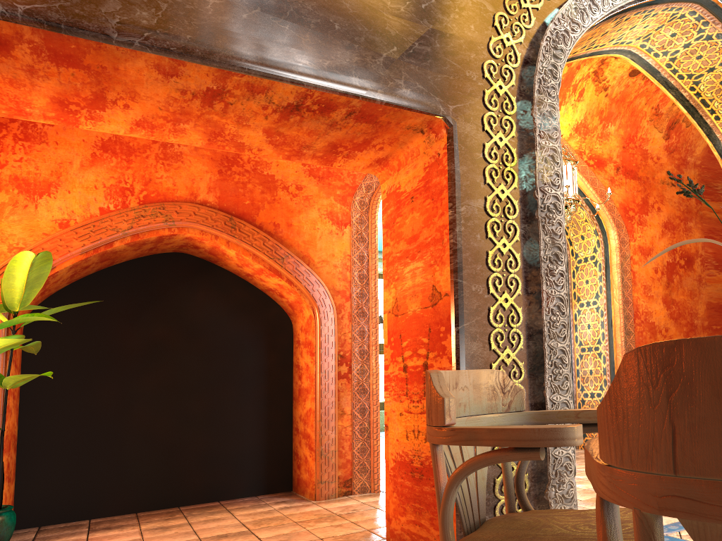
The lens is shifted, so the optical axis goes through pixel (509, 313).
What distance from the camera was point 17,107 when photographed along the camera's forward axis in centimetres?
323

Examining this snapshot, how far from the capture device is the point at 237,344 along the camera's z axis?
6553mm

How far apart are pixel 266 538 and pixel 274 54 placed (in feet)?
11.4

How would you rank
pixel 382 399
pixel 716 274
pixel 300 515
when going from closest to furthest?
pixel 300 515, pixel 716 274, pixel 382 399

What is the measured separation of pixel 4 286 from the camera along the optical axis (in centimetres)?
447

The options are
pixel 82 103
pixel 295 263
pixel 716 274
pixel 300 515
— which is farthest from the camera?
pixel 716 274

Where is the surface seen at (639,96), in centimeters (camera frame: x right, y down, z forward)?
(187, -312, 864)

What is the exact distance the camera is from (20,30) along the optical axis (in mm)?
2570

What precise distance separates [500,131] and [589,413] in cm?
228

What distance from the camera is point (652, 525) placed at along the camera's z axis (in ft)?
2.48

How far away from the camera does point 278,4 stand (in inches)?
123

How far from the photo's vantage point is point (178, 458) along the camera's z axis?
613 centimetres

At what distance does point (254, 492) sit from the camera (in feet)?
21.3

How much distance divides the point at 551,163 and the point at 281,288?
3650 mm

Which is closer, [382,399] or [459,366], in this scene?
[459,366]

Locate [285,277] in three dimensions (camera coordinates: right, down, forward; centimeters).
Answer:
(-226, -37, 613)

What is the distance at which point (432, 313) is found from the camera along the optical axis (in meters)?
3.76

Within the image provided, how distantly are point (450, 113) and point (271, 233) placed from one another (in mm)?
3218

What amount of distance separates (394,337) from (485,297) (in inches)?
36.9

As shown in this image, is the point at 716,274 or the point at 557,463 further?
the point at 716,274

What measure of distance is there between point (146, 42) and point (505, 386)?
233 centimetres

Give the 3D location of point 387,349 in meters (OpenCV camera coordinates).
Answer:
(-0.85, 0.26, 4.35)

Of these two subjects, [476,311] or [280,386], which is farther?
[280,386]
